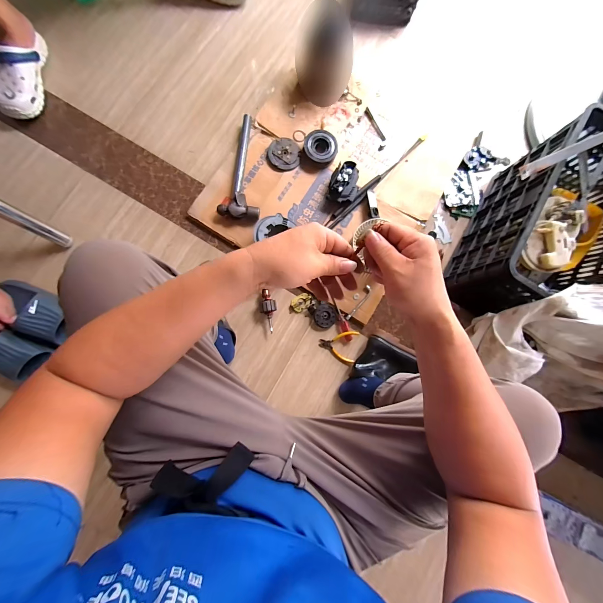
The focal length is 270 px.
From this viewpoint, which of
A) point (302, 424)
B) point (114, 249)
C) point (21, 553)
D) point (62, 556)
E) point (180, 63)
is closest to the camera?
point (21, 553)

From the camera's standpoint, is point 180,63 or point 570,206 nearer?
point 570,206

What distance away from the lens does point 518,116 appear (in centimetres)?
94.9

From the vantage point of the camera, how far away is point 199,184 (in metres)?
0.839

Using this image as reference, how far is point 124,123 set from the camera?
86.6 centimetres

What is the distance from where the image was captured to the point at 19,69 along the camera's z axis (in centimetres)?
79.6

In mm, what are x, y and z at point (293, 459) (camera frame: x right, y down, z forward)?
(-12, 222, 376)

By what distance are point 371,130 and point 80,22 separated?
1.055 meters

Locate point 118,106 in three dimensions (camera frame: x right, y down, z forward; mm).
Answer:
(-597, -635, 875)

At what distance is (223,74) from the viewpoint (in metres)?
0.883

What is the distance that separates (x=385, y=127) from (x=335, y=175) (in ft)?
0.907

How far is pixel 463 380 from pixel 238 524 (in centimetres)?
29.0

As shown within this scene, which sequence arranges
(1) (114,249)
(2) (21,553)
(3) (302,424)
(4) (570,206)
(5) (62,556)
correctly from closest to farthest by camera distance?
(2) (21,553) < (5) (62,556) < (1) (114,249) < (3) (302,424) < (4) (570,206)

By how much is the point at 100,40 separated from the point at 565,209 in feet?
4.844

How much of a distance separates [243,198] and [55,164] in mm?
590

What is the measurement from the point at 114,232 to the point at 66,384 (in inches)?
27.56

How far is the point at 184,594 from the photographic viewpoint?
0.600 ft

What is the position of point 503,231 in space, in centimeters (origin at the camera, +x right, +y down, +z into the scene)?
(51.3, -17.7, 68.3)

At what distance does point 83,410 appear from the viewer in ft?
0.798

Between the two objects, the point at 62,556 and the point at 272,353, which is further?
the point at 272,353

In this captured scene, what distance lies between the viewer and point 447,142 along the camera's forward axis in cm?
88.2

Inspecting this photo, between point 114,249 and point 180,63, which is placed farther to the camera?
point 180,63

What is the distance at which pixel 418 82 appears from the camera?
3.061ft
